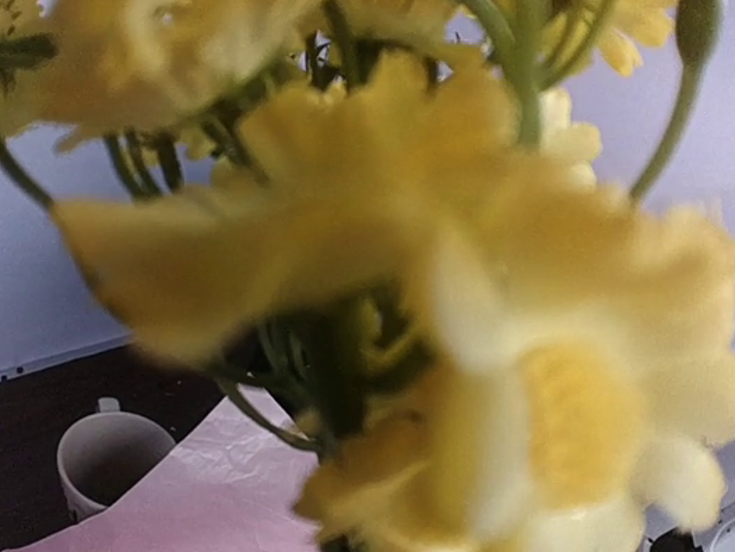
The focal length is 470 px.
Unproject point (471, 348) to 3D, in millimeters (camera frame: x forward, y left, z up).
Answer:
(51, -12, -8)

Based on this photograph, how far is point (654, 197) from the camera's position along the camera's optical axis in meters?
0.535

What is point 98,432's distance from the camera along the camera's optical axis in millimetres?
301

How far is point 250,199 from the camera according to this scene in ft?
0.185

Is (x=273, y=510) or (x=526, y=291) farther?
(x=273, y=510)

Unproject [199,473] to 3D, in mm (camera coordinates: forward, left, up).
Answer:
(270, 109, -125)

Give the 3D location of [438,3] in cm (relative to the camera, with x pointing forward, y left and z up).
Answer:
(5.6, -0.9, 3.7)

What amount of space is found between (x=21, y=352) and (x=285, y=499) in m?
0.413

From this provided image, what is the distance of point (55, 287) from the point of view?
483mm

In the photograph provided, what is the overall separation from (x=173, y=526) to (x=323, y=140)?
0.311 meters

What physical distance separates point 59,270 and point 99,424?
0.889 ft

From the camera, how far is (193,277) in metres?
0.057

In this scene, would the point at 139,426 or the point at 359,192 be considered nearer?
the point at 359,192

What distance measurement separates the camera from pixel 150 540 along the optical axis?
26.5cm

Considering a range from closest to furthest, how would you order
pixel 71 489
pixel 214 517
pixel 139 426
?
1. pixel 71 489
2. pixel 214 517
3. pixel 139 426

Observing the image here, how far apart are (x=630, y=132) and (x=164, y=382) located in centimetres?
69.3

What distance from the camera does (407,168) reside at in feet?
0.174

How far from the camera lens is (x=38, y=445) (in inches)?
15.16

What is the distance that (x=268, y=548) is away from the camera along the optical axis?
0.316m

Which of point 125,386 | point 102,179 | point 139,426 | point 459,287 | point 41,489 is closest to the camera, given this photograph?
point 459,287

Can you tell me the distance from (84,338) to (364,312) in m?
0.630

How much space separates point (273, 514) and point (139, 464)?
11.8 cm

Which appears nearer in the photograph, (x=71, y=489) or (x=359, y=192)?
(x=359, y=192)
